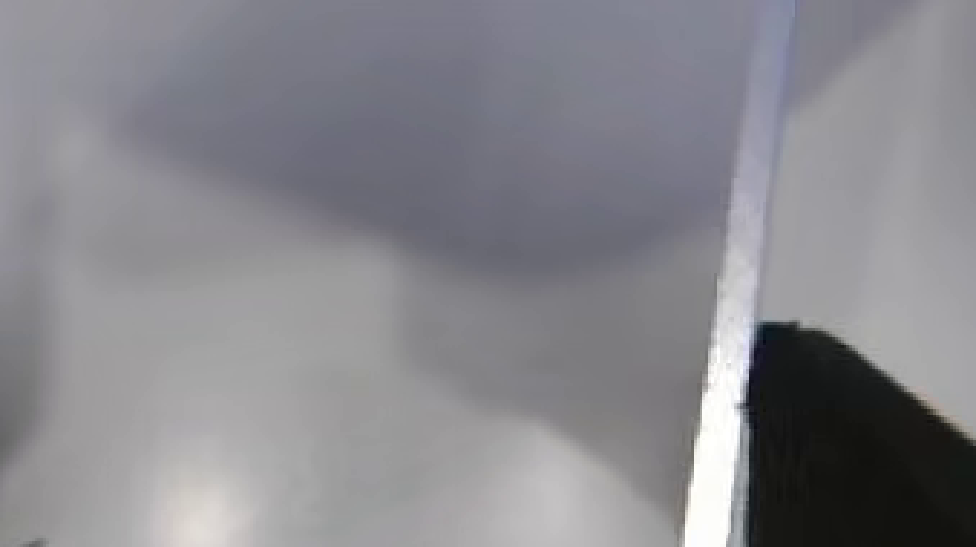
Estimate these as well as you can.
### Fingertips: closer than 2.2 inches to the spot at (x=352, y=64)? Reply YES or NO.
YES

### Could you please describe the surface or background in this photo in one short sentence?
It is a blurry, smooth-looking grey surface with soft shadows and a few bright patches.

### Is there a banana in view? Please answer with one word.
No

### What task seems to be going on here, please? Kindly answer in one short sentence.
The task isn't clear, as the view shows only a blurry grey surface, a pale strip and a dark shape.

